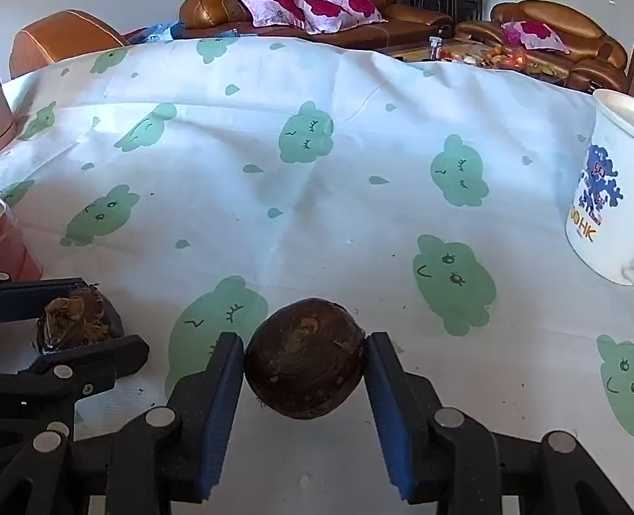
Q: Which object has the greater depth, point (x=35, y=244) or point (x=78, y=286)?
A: point (x=35, y=244)
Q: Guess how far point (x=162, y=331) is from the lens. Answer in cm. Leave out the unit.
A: 16.7
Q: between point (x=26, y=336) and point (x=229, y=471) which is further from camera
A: point (x=26, y=336)
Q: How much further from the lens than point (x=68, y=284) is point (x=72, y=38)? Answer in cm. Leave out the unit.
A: 83.0
